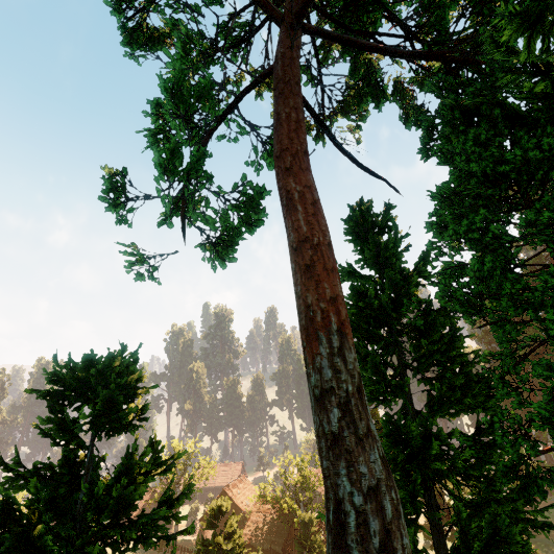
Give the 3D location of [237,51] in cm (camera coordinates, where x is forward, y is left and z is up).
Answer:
(2199, 251, 1463)

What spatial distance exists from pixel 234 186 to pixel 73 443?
11918 mm

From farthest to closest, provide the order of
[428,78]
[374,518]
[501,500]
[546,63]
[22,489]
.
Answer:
[428,78]
[22,489]
[546,63]
[501,500]
[374,518]

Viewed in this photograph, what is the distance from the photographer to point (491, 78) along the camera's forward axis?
42.9 ft

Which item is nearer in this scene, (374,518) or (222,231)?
(374,518)

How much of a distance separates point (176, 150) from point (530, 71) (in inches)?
495

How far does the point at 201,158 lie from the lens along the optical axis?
40.9ft

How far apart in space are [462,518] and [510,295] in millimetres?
7141

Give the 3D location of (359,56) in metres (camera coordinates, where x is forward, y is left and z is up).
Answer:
(19.94, -5.01, 13.21)

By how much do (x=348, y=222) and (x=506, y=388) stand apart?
896 cm

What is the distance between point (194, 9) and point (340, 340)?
22311 mm

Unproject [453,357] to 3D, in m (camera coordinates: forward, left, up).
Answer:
(11.54, -6.30, -2.86)

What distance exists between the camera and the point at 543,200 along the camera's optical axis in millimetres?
11351

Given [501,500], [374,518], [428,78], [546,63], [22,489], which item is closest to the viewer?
[374,518]

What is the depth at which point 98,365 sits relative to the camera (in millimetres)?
12381

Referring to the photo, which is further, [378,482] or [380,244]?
[380,244]

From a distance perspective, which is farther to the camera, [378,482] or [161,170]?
[161,170]

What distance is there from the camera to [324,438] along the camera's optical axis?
5950mm

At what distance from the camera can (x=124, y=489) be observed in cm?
1156

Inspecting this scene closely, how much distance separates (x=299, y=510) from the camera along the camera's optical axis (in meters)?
40.2

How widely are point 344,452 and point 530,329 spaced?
6980cm

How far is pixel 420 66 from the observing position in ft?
65.1

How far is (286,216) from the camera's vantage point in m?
8.95
